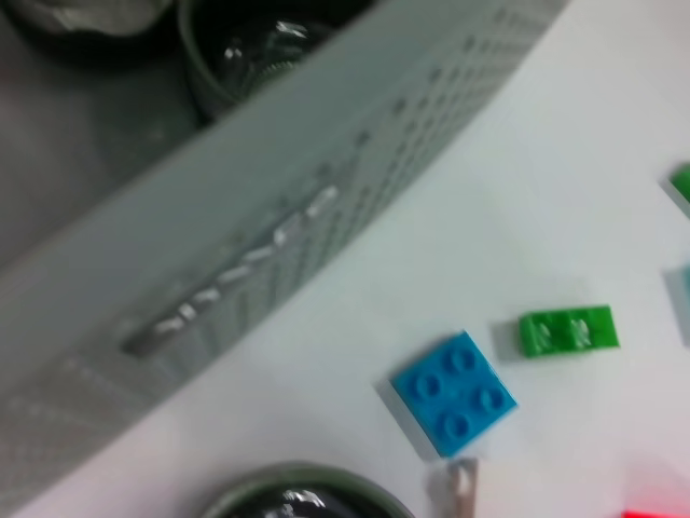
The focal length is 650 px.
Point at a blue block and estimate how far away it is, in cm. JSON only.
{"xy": [453, 392], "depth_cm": 23.0}
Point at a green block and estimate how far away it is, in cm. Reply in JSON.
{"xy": [569, 330], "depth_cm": 24.0}
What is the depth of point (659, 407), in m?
0.251
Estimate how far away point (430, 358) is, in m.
0.232
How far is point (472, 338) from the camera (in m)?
0.248
